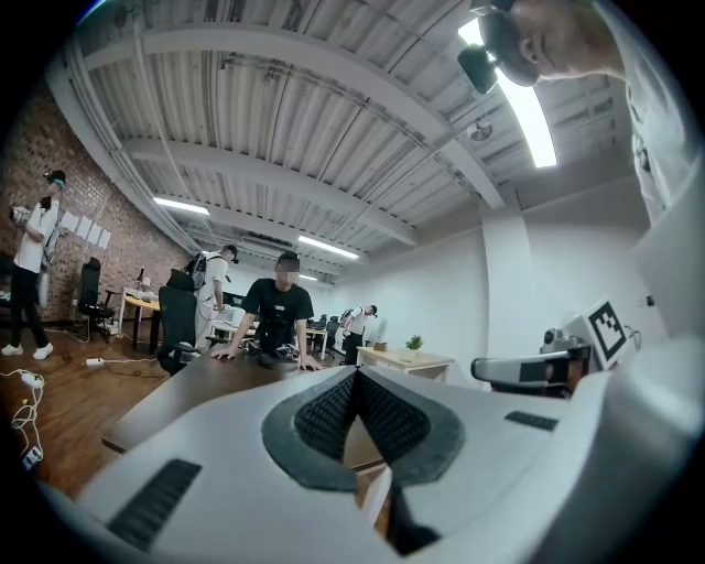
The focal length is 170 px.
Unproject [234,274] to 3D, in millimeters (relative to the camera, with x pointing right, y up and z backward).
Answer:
(-4008, 281, -4874)

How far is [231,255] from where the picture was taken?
1.787m

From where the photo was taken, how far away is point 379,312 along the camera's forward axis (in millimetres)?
3575

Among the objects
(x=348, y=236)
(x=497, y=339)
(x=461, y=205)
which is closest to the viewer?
(x=497, y=339)

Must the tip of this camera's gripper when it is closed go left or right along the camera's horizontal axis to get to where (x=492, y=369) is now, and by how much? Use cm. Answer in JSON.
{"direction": "right", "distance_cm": 13.8}

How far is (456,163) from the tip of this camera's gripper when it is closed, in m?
1.862

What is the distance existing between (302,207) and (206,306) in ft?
7.337

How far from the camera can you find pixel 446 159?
149.8 centimetres

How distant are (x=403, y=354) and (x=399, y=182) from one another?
212.7cm

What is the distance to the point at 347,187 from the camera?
7.397 feet

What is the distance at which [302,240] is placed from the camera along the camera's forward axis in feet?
9.162

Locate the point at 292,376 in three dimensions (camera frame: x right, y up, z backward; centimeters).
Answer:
(-35.3, -53.6, -85.4)

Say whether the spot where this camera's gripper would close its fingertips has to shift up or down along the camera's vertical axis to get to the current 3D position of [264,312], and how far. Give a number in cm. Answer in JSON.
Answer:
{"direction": "down", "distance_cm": 15.8}

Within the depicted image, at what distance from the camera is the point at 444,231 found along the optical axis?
2450 mm

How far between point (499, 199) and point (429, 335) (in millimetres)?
2096

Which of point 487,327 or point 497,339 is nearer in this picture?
point 497,339

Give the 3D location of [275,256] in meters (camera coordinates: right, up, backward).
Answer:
(-2.271, 0.792, -4.561)

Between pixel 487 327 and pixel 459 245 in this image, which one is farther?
pixel 459 245

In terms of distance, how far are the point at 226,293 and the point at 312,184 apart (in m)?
4.946

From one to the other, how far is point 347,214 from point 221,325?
238.6 cm

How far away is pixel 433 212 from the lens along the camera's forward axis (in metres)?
2.441

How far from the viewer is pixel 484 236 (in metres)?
1.733

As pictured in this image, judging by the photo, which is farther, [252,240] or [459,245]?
[252,240]

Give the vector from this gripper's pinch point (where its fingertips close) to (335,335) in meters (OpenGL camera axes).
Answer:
(-0.558, -1.510, -4.714)

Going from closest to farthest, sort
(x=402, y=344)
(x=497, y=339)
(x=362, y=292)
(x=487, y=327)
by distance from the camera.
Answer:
(x=497, y=339), (x=487, y=327), (x=402, y=344), (x=362, y=292)

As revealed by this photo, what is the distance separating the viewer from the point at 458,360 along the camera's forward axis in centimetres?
190.5

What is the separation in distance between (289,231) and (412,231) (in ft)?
8.533
